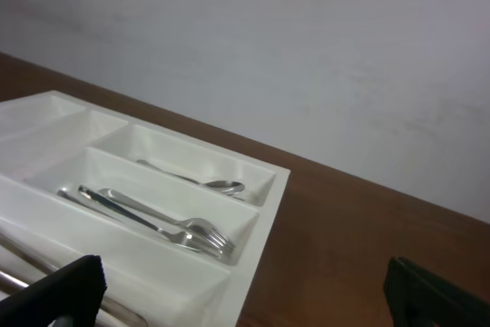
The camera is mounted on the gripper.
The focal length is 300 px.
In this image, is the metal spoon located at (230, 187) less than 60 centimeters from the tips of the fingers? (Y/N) Y.
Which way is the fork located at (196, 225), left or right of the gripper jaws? Should be left.
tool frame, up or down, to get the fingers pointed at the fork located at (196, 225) In the tool frame, pointing straight at the fork located at (196, 225) requires the gripper to move down.
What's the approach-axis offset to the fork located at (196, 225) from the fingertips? 21.7 centimeters ahead.
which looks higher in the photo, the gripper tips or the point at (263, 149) In the photo, the point at (263, 149) appears higher than the gripper tips.
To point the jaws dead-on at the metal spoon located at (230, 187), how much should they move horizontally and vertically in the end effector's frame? It's 1.7 centimeters to the left and 13.8 centimeters down.
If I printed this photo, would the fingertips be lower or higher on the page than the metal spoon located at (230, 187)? In the photo, the fingertips appear lower than the metal spoon located at (230, 187).
